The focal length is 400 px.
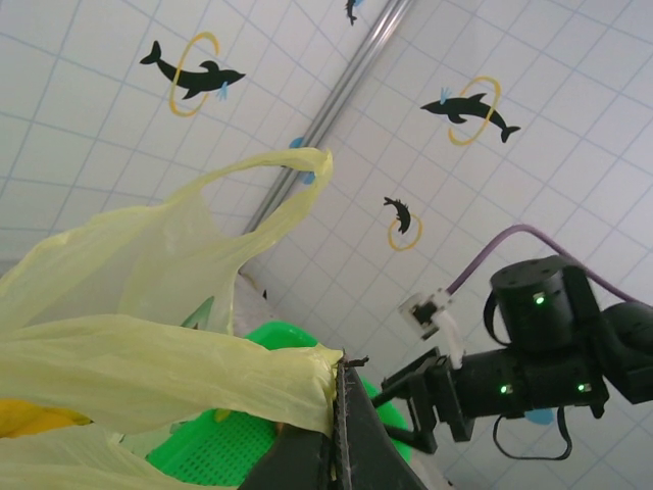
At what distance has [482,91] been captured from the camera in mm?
761

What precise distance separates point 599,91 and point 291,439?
834mm

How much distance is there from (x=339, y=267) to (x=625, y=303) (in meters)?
0.580

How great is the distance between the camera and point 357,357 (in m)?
0.859

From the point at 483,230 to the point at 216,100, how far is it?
0.532m

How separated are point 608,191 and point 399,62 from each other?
1.523ft

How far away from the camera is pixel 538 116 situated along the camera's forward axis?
2.360 feet

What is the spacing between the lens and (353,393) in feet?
0.248

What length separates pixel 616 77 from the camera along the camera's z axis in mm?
668

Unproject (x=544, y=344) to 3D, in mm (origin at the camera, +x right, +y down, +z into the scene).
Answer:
(176, 79, 320)

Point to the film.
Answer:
[154, 379]

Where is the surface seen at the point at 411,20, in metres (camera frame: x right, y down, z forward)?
(0.178, -0.466, 0.818)

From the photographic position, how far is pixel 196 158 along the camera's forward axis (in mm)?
700

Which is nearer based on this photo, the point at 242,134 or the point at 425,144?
the point at 242,134

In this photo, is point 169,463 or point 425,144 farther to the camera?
point 425,144

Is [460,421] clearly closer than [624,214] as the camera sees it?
Yes

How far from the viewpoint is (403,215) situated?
82.4cm

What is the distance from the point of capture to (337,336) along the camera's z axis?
88.0cm
